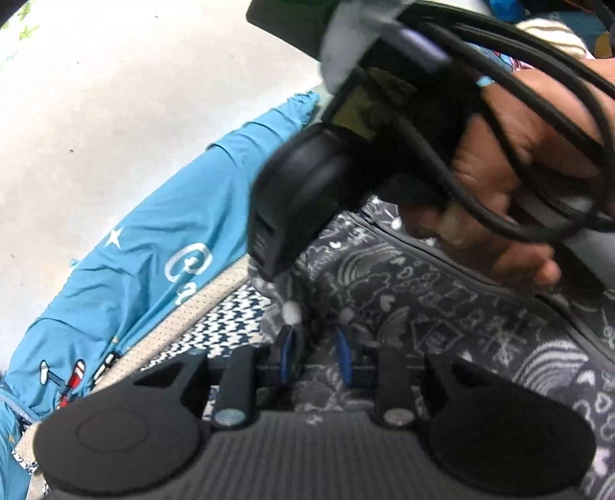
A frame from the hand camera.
**Let me check the distance from the surface at (72, 308) to the surface at (186, 252). Give it in inches. Number only.**
9.4

**the camera and the surface at (540, 324) less than 2 in apart?**
nope

**Guess how far the surface at (72, 308) is from the lens. Give it in inches. Number only.**
13.5

